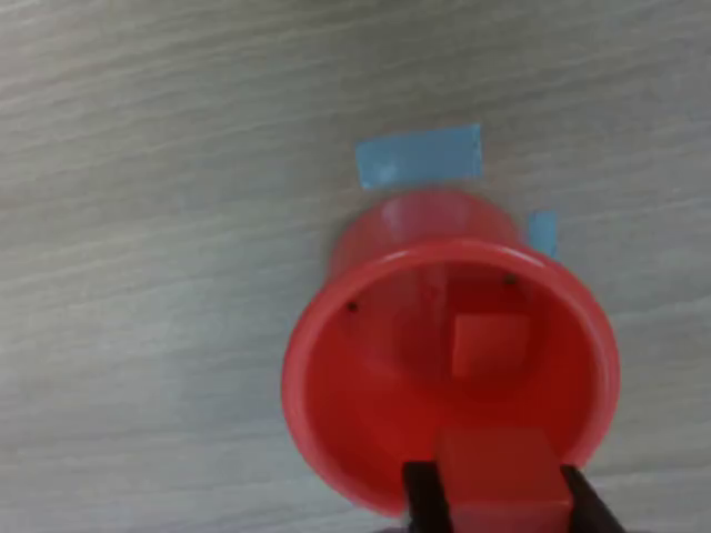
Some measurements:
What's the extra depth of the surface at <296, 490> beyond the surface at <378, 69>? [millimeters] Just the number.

76

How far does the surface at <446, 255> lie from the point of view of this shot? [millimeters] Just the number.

181

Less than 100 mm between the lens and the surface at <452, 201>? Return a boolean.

False

